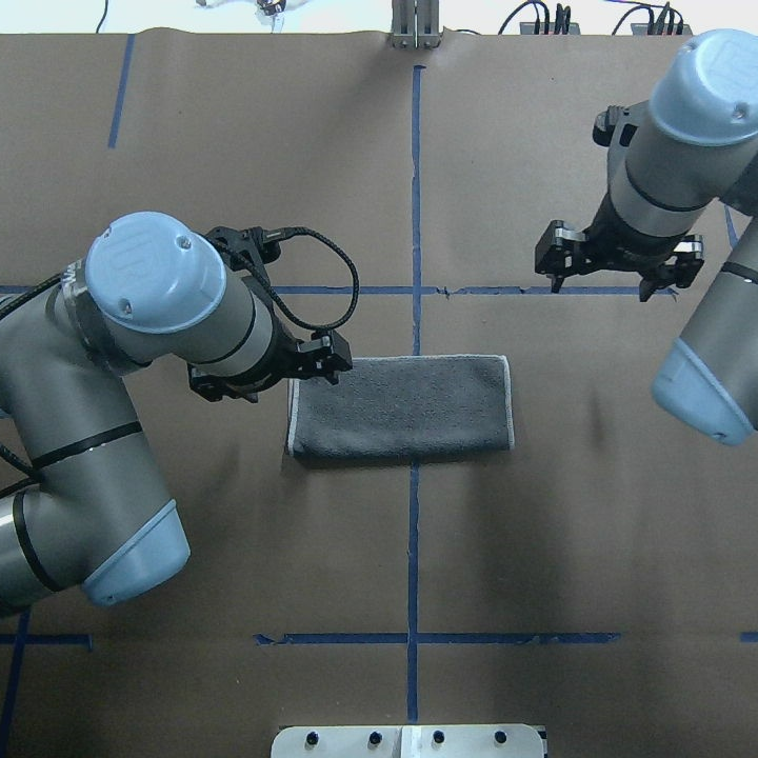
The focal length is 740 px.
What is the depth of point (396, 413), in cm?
83.1
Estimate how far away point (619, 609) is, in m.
0.768
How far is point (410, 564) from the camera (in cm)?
78.3
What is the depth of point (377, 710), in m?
0.733
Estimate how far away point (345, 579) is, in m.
0.777
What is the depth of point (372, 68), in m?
1.020
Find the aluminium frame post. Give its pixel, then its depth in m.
(415, 23), 0.991 m
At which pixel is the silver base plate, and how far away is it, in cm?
(293, 740), 70.9 cm
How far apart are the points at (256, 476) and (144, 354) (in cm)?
33.3
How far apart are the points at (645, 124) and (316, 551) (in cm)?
52.9
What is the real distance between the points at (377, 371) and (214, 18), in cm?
72.7
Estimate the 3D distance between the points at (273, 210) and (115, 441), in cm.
50.8
